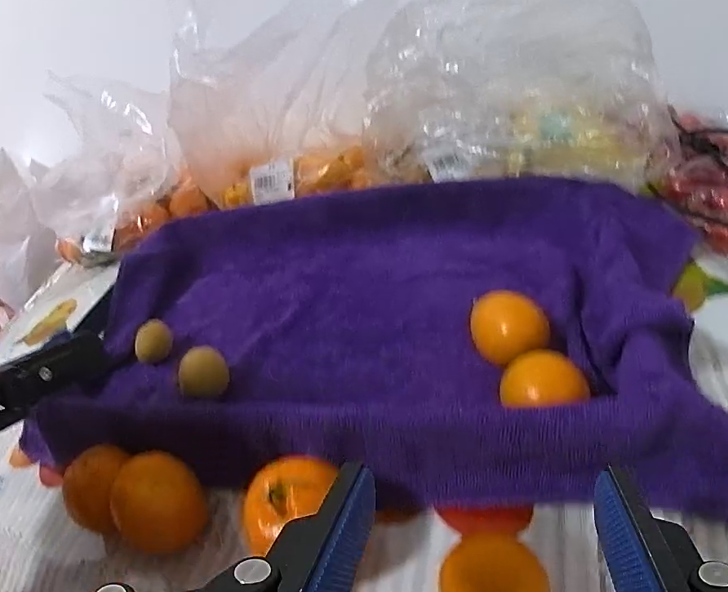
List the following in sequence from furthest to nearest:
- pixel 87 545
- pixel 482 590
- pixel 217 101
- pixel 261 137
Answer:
pixel 261 137 → pixel 217 101 → pixel 87 545 → pixel 482 590

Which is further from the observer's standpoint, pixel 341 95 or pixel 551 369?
pixel 341 95

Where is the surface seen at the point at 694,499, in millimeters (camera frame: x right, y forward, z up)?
(112, 136, -70)

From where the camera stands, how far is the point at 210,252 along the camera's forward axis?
0.38 m

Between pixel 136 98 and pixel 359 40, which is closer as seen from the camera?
pixel 359 40

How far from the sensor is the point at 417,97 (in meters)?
0.33

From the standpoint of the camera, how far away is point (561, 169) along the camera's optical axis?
0.966ft

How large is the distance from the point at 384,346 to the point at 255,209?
18.1 cm

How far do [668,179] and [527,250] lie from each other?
0.11 meters

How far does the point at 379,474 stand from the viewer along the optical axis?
0.570 feet

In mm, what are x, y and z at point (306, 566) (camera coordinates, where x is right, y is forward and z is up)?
(-12, 76, -45)

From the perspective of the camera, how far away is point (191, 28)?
0.853ft

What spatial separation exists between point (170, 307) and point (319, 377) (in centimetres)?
16.1

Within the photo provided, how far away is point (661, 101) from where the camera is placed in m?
0.24

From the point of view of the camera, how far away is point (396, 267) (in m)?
0.32

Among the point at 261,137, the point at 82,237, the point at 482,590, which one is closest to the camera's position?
the point at 482,590

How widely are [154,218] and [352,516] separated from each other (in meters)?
0.45

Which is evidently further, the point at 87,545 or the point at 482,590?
the point at 87,545

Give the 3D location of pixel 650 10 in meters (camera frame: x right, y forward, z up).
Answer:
(0.245, 0.361, 0.280)

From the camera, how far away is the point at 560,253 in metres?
0.28

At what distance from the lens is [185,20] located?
26.3 cm

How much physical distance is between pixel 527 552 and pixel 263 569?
0.293 feet
